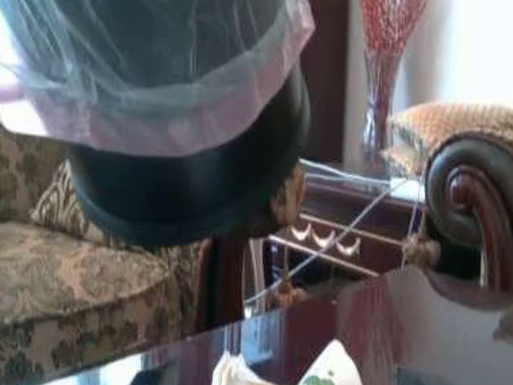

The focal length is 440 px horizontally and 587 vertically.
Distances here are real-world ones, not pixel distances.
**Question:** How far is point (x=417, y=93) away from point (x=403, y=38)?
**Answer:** 0.21 m.

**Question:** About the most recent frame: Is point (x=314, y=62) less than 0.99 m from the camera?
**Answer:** No.

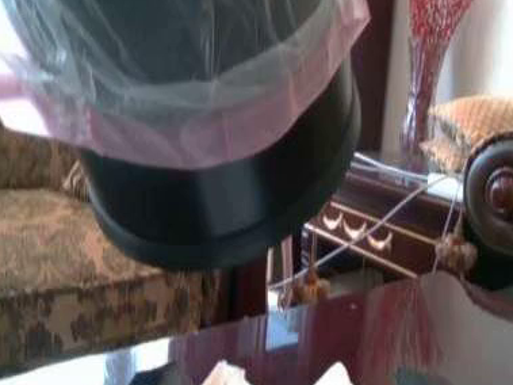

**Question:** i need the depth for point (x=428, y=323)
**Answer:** 0.49 m.

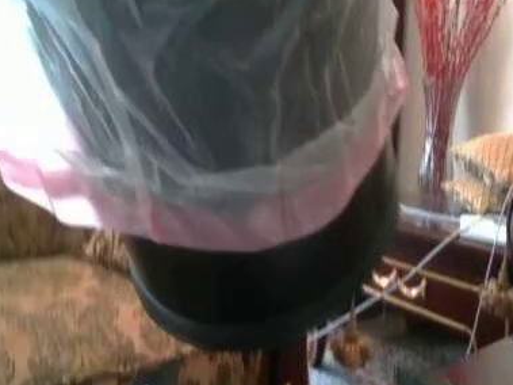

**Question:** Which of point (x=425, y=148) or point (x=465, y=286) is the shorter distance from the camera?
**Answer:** Point (x=465, y=286).

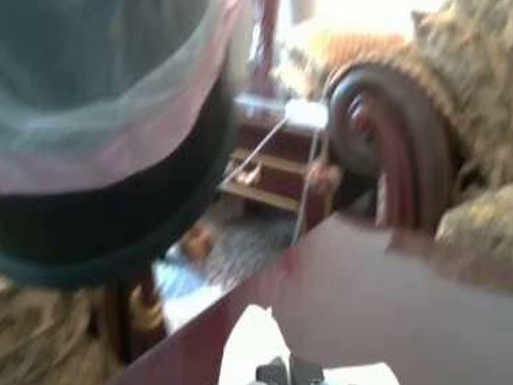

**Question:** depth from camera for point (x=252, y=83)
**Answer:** 2.07 m.

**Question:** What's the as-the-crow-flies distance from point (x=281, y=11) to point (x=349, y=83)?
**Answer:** 1.17 m.

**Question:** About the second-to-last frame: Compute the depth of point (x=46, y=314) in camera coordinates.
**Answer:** 0.72 m.

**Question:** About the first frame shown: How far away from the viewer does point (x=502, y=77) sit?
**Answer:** 1.83 m.

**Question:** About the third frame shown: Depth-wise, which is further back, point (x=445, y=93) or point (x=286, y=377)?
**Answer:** Point (x=445, y=93).

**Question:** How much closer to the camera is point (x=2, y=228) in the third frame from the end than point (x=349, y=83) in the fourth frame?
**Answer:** 0.33 m.

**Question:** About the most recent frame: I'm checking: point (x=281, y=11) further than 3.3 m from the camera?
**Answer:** No.

